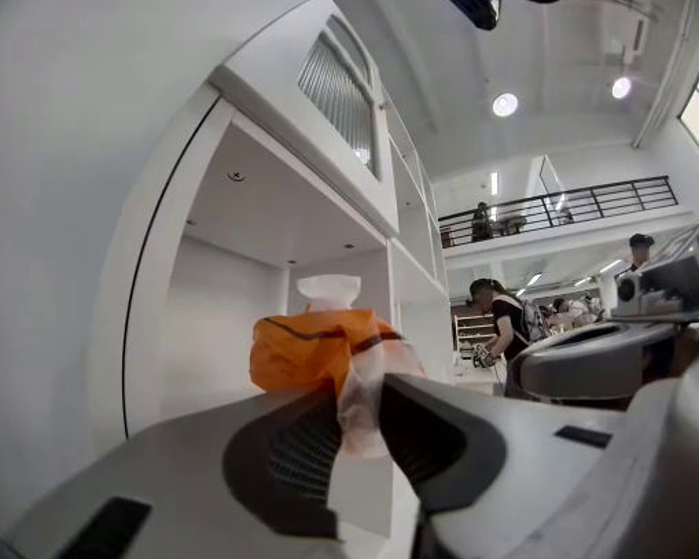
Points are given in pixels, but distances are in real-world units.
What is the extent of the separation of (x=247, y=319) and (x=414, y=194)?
629 millimetres

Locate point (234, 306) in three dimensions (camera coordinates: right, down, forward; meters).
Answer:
(-0.194, 0.046, 0.319)

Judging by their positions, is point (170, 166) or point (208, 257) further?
point (208, 257)

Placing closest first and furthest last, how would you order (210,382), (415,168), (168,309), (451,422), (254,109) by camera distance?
(451,422) → (254,109) → (168,309) → (210,382) → (415,168)

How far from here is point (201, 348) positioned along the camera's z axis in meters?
0.259

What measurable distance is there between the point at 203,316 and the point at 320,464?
286 millimetres

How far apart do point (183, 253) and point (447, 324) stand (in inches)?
37.04

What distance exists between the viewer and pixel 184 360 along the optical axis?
235 mm

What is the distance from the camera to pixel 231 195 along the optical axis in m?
0.179

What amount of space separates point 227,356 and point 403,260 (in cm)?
36.2

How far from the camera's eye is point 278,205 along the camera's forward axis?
0.662 feet

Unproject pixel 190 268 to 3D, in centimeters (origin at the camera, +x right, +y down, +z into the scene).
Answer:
(-23.5, -1.7, 26.0)

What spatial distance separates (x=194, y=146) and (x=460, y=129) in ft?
9.967

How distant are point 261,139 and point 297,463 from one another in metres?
0.189

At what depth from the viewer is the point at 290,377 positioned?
10.8cm

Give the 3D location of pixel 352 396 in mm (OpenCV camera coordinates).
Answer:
(2, 57, 93)

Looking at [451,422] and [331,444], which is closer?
[451,422]

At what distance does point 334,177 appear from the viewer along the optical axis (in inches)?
7.47

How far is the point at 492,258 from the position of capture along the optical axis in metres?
2.746

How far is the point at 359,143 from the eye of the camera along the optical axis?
245 millimetres

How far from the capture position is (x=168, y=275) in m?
0.077

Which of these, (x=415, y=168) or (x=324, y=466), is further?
(x=415, y=168)

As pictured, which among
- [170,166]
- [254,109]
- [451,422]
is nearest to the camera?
[451,422]
